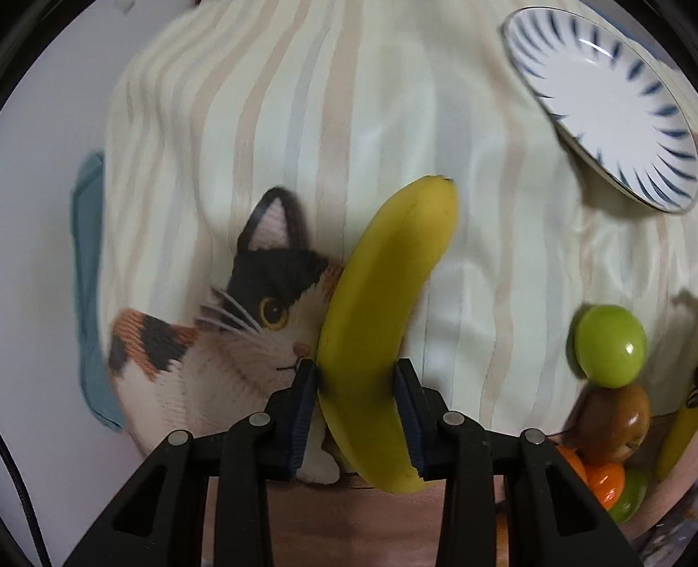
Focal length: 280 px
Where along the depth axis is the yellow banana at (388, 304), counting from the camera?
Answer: Close to 9.9cm.
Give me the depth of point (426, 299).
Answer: The camera is 12.3cm from point (426, 299).
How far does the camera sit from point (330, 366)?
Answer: It's 10.1cm away.
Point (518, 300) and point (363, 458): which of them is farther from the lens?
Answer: It's point (518, 300).
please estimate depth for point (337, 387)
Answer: Depth: 9.9cm.
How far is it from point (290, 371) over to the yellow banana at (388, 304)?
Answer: It comes to 5.4cm.
